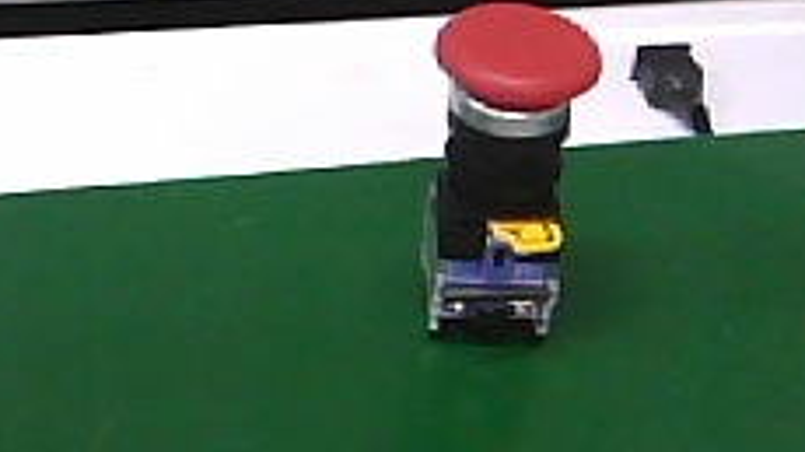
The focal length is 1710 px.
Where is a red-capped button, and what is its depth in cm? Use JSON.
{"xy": [512, 54], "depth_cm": 38.2}
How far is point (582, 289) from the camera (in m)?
0.44
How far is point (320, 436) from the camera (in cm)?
39.1
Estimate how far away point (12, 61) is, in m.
0.61
